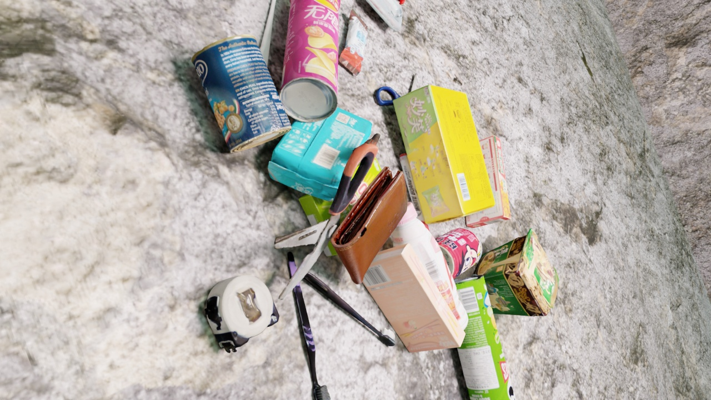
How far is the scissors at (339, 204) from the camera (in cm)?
59.3
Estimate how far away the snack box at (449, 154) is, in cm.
84.1
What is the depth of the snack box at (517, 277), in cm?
88.5
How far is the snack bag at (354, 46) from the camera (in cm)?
79.0
